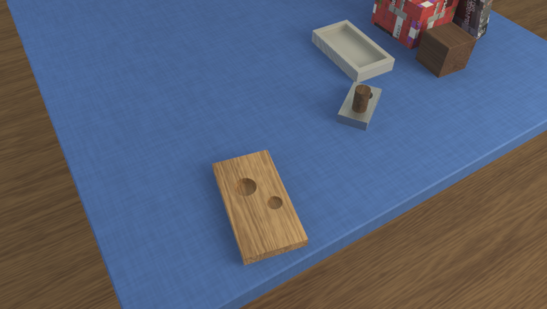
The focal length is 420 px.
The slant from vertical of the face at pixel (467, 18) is 19°.
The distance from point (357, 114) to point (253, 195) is 0.177 m.
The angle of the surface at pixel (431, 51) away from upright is 0°.
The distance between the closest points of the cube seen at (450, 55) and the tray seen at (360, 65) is 0.046 m.
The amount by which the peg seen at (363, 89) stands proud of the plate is 0.031 m.
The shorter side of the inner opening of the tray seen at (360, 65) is 0.049 m.
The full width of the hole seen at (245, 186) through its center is 0.024 m.
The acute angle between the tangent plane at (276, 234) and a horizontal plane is 0°.
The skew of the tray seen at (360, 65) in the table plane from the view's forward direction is 29°.
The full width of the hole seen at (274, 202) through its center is 0.017 m.
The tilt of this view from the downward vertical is 41°.
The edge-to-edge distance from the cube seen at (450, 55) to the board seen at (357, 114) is 0.097 m.
